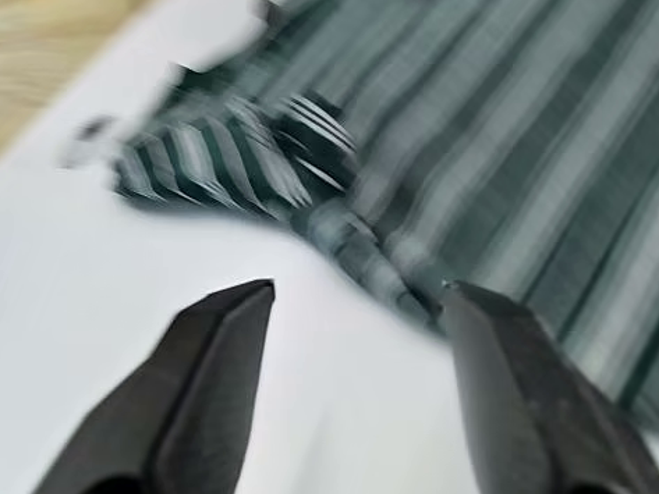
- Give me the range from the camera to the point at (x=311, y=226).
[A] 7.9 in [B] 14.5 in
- [A] 7.9 in
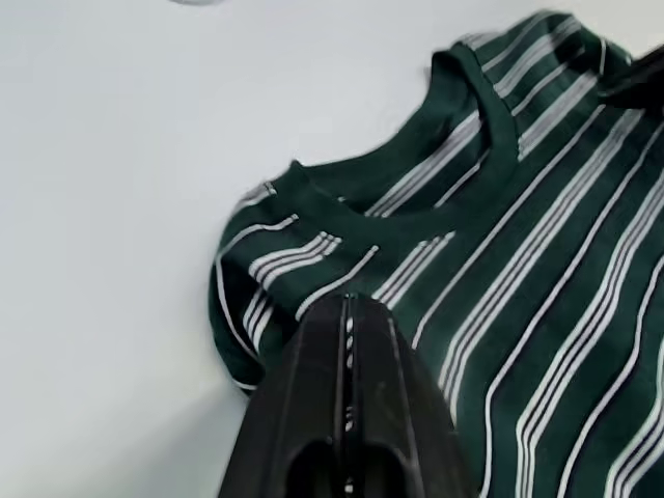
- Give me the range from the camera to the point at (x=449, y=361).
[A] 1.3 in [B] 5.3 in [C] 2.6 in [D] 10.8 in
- [B] 5.3 in
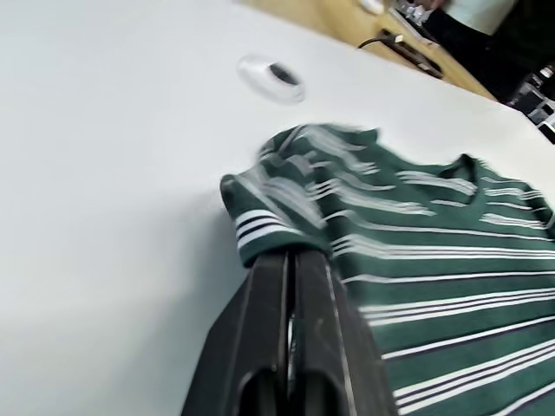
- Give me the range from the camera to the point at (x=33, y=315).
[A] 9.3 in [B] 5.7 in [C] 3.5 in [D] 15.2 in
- [C] 3.5 in
